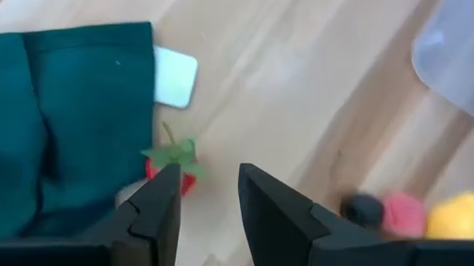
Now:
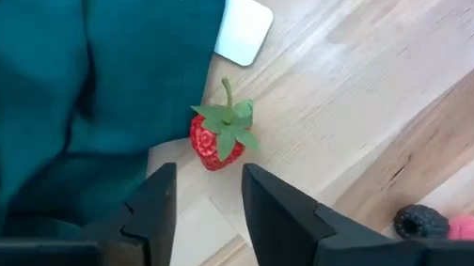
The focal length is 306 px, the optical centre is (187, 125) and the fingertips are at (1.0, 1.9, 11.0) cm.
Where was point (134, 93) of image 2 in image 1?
[92, 150]
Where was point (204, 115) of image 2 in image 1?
[151, 156]
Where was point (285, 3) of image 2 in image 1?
[204, 49]
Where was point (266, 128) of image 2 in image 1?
[212, 155]
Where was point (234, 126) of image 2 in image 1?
[181, 161]
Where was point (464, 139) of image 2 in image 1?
[378, 127]
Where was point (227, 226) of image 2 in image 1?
[198, 250]
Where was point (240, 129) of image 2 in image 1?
[187, 162]
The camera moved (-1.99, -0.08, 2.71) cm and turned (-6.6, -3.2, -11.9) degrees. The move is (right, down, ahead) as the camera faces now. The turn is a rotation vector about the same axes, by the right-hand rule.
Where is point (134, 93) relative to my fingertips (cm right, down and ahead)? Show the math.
In image 1: (92, 150)
Lens distortion: small
With the camera's turn undone = (92, 150) rotated by (6.6, 3.2, 11.9) degrees = (111, 97)
Disparity in x = 111 − 134 = -23 px
Pixels from centre = 111 − 187 = -76 px
Depth = (focal length × move right − pixels from centre × move ahead) ÷ disparity = (306 × (-1.99) − (-76) × 2.71) ÷ (-23) = (-608.94 − (-205.96)) ÷ (-23) = -402.98 ÷ (-23) = 17.5 cm
Right of the camera = (x − centre x) × depth ÷ focal length = (134 − 187) × 17.5 ÷ 306 = -3.0 cm
Down from the camera = (y − centre y) × depth ÷ focal length = (93 − 125) × 17.5 ÷ 306 = -1.8 cm
From the fingertips = (right, down, depth) − fingertips = (-3.0, -1.8, 17.5) − (1.0, 1.9, 11.0) = (-4.0, -3.7, 6.5) cm
Between the fingers? no
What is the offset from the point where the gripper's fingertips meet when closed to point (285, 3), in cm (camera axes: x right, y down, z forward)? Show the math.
In image 1: (204, 49)
Lens distortion: small
With the camera's turn undone = (204, 49) rotated by (6.6, 3.2, 11.9) degrees = (242, 17)
Disparity in x = 242 − 285 = -43 px
Pixels from centre = 242 − 187 = 55 px
Depth = (focal length × move right − pixels from centre × move ahead) ÷ disparity = (306 × (-1.99) − 55 × 2.71) ÷ (-43) = (-608.94 − 149.05) ÷ (-43) = -757.99 ÷ (-43) = 17.6 cm
Right of the camera = (x − centre x) × depth ÷ focal length = (285 − 187) × 17.6 ÷ 306 = 5.6 cm
Down from the camera = (y − centre y) × depth ÷ focal length = (3 − 125) × 17.6 ÷ 306 = -7.0 cm
From the fingertips = (right, down, depth) − fingertips = (5.6, -7.0, 17.6) − (1.0, 1.9, 11.0) = (4.6, -8.9, 6.6) cm
Between the fingers? no
